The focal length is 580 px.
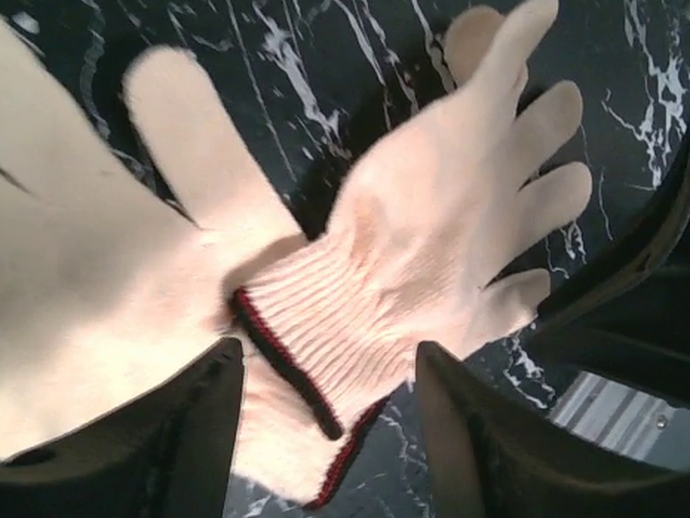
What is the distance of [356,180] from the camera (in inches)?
8.78

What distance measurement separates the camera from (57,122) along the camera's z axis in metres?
0.18

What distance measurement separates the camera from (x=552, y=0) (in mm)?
247

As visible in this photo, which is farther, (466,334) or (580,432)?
(580,432)

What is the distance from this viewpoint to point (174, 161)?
7.61 inches

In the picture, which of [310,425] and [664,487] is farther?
[310,425]

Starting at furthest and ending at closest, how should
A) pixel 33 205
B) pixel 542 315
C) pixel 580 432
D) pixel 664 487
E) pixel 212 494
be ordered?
1. pixel 580 432
2. pixel 542 315
3. pixel 33 205
4. pixel 212 494
5. pixel 664 487

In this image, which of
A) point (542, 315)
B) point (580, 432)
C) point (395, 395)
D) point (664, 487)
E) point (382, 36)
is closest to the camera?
point (664, 487)

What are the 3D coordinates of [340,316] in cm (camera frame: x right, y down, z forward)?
(-0.2, 2.2, 22.4)

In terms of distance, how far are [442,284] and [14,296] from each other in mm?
162

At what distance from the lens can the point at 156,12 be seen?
0.635ft

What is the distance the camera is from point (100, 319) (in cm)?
18.6

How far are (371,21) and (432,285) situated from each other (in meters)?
0.11

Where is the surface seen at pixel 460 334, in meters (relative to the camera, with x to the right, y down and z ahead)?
(0.053, 0.035, 0.268)

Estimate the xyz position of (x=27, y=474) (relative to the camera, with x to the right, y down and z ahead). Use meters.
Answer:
(-0.034, 0.023, 0.060)

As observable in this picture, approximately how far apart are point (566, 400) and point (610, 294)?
125 mm

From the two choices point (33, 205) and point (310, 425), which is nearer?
point (33, 205)

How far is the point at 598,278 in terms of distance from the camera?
25.4 centimetres

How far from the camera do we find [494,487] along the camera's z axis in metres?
0.07

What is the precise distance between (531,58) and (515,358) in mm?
153

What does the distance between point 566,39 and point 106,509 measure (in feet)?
1.04

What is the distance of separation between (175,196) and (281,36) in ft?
0.24

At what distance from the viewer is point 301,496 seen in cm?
23.6
